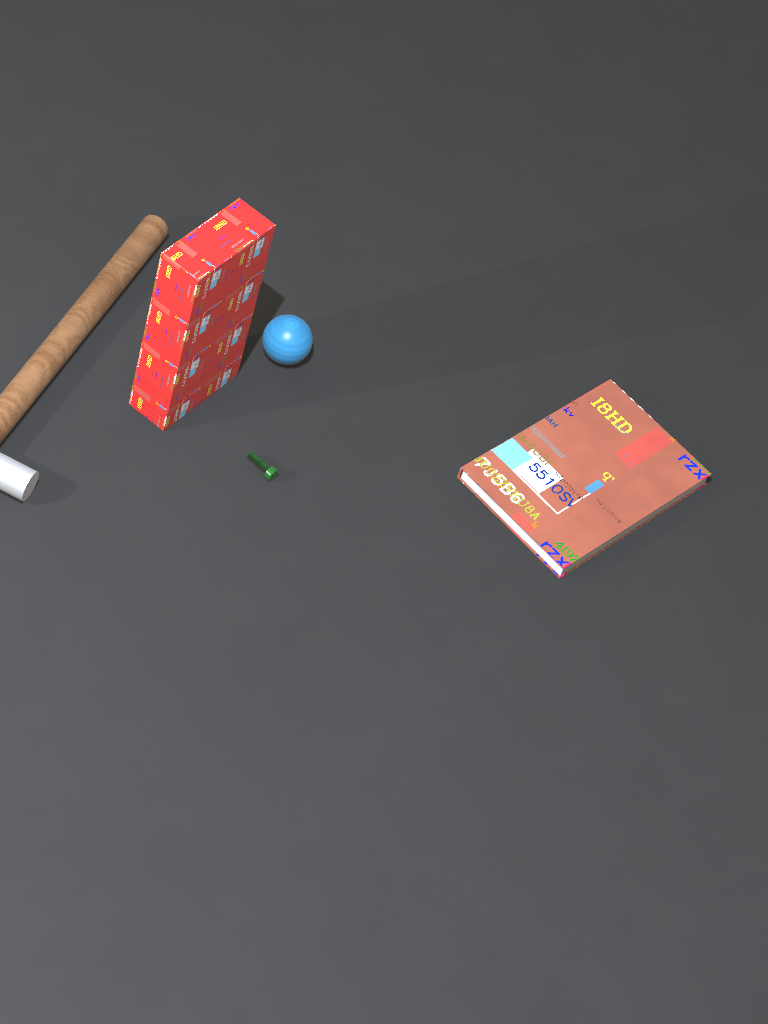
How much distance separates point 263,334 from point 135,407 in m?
0.13

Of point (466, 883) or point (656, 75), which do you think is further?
point (656, 75)

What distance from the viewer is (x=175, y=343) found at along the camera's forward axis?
84.93 inches

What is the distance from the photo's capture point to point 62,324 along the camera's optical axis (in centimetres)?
225.2

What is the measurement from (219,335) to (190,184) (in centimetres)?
26.8

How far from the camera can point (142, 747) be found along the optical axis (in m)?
2.04

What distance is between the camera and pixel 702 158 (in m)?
2.59

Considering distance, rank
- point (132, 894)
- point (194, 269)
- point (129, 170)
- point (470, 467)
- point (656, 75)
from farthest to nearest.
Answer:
point (656, 75) → point (129, 170) → point (470, 467) → point (194, 269) → point (132, 894)

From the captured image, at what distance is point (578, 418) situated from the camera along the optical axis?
232.4 centimetres

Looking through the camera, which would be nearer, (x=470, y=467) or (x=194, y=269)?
(x=194, y=269)

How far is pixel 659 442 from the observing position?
2.33 metres

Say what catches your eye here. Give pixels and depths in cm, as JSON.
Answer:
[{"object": "book", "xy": [584, 477], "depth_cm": 228.3}, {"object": "box", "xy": [200, 313], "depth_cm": 213.9}]

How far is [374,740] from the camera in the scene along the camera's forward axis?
2088 mm

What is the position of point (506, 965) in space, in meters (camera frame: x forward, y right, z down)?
(1.989, 0.090, 0.334)

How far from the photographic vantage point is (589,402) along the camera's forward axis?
2338mm

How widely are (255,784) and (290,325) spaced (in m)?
0.44

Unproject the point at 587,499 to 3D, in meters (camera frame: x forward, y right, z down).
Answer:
(2.269, 0.171, -0.010)

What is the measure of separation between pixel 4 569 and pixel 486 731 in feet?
1.31
